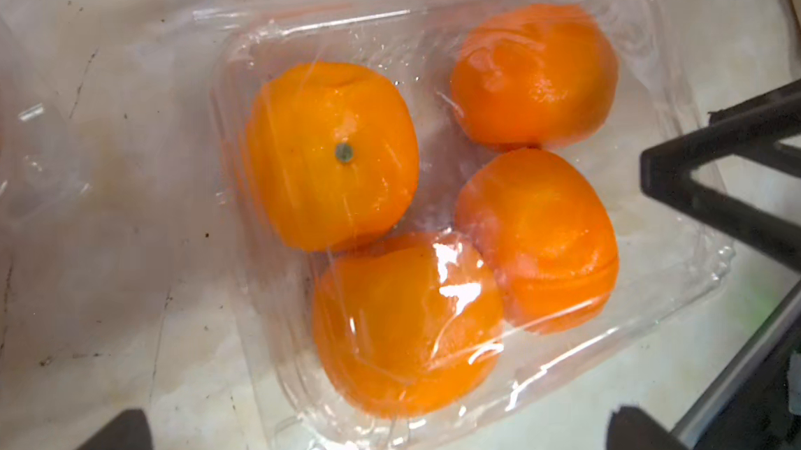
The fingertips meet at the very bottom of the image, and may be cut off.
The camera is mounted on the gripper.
Which direction, up or down in its own view, must the hand go to point right at the small round bright-orange fruit at x=535, y=70?
up

Which direction, up or down in its own view, must the hand go to point right at the container at x=400, y=35?
up

How far off is the small round bright-orange fruit at x=535, y=70 from whoever took this picture? Answer in millimetres. Number only.
202

Given the gripper's current pointing direction, how far ahead of the fingertips is the container at x=400, y=35? Answer in millimetres. Number only.
195

How far is the orange at x=530, y=213 from my fingertips? Answer in millimetres. Number only.
117

